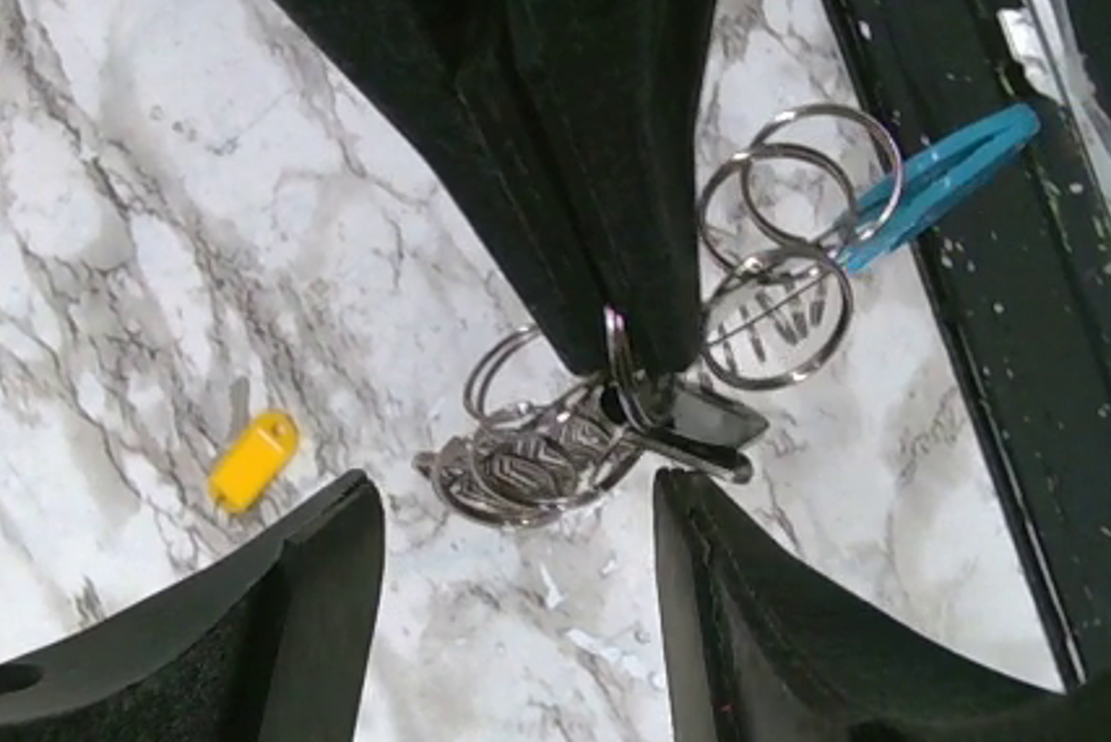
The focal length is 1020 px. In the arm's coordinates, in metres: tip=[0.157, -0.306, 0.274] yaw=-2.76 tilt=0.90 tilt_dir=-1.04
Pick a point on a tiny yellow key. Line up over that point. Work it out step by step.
Tiny yellow key: at (253, 459)
Spot straight below the gripper: (666, 421)
Error right in the image ≈ -0.172 m
Error up in the image ≈ -0.016 m
Image right, in the arm's axes = (cos(yaw), sin(yaw)) = (cos(-2.76), sin(-2.76)) = (-0.928, -0.372)
Image up, in the arm's axes = (-sin(yaw), cos(yaw)) = (0.372, -0.928)
Move = error right × image right + error up × image up = -0.172 × (-0.928, -0.372) + (-0.016) × (0.372, -0.928) = (0.154, 0.079) m
New position = tip + move = (0.157, -0.306) + (0.154, 0.079) = (0.311, -0.227) m
Length of the move = √(0.154² + 0.079²) = 0.173 m
Lined up before moving (within 0.02 m)? 0.173 ≥ 0.02, so no
